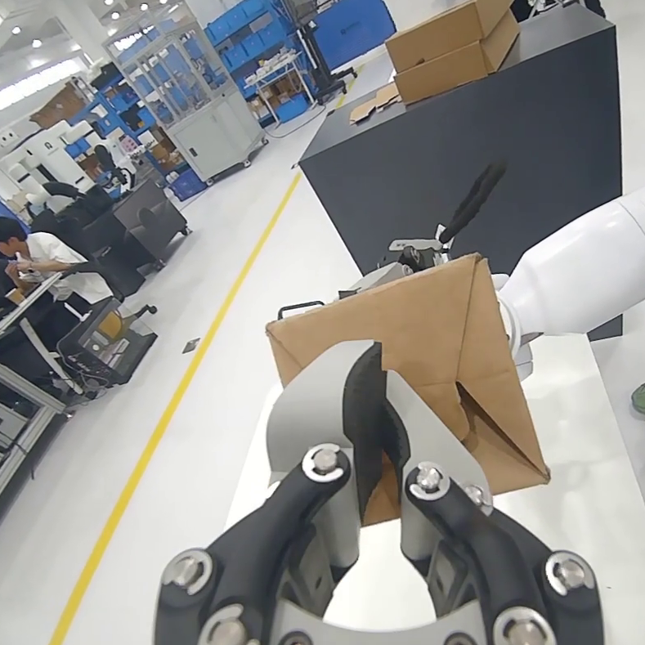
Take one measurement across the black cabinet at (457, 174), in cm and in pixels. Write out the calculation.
True span ≈ 72.2 cm
Edges: (337, 231), (619, 98)
Apparent span = √((619 - 337)² + (231 - 98)²) = 312 px
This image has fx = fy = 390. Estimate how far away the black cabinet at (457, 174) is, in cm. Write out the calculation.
Distance = focal length · true span / apparent span = 390 · 72.2 / 312 = 90.2 cm
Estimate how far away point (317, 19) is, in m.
5.12
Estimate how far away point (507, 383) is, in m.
0.13
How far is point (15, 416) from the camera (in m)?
2.43
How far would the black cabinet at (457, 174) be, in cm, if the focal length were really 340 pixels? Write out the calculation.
Distance = focal length · true span / apparent span = 340 · 72.2 / 312 = 78.7 cm
